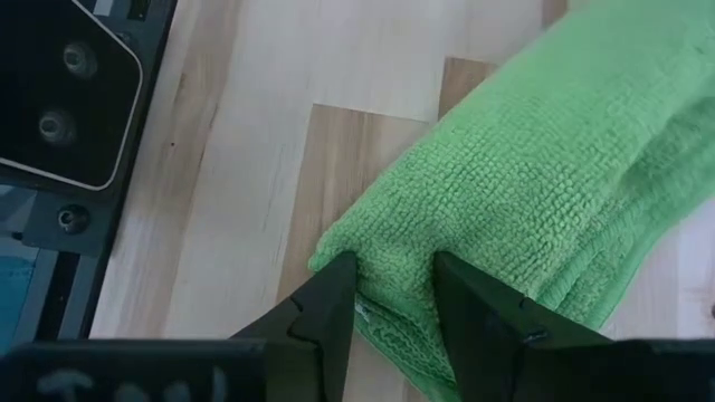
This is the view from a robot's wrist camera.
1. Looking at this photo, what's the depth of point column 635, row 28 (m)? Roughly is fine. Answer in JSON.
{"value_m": 0.12}
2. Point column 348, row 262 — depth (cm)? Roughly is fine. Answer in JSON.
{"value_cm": 9}
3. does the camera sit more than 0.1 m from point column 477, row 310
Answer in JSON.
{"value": false}
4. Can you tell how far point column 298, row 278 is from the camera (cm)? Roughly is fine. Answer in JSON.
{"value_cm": 11}
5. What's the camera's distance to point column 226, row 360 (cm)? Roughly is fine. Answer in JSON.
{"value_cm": 3}
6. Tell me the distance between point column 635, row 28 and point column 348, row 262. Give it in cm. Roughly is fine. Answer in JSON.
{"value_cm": 12}
